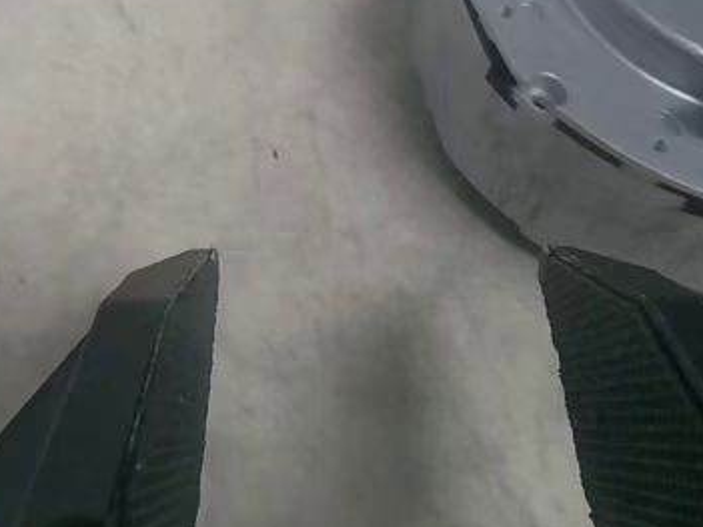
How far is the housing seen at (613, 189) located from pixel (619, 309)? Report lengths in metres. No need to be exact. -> Approximately 0.04 m
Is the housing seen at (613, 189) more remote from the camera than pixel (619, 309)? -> Yep
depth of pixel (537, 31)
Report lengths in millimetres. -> Approximately 125 mm
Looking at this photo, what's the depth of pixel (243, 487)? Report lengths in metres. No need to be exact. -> Approximately 0.11 m
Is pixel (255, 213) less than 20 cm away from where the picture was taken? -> Yep
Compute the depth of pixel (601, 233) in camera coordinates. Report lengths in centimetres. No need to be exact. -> Approximately 13 cm
